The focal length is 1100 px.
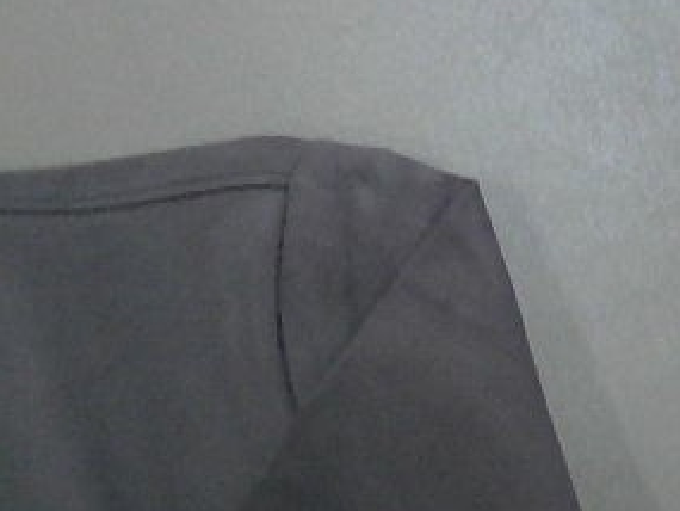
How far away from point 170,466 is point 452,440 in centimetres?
6.7

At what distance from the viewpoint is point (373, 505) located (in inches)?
9.77

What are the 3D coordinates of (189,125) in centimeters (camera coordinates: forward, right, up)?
(30.0, -3.9, 3.4)

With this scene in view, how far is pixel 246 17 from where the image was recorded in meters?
0.307

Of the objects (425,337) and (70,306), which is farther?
(70,306)

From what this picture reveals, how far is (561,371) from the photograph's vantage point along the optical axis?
247 mm

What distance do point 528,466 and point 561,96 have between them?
0.305 ft

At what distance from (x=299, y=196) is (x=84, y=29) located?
8.9 cm

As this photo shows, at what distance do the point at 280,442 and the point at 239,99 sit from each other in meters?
0.094

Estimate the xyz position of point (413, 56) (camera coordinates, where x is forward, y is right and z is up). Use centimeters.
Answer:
(28.8, 1.9, 5.2)

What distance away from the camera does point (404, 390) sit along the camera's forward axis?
0.835 feet

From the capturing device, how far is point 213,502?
260mm

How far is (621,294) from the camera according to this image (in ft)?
0.817

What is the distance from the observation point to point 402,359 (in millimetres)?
257

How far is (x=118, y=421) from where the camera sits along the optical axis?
274mm

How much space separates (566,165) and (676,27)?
0.046 metres

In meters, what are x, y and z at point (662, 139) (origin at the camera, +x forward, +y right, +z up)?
(0.260, 0.078, 0.028)

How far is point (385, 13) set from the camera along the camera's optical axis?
29.5 cm

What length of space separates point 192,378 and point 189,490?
2.7 centimetres

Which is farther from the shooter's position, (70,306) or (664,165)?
(70,306)
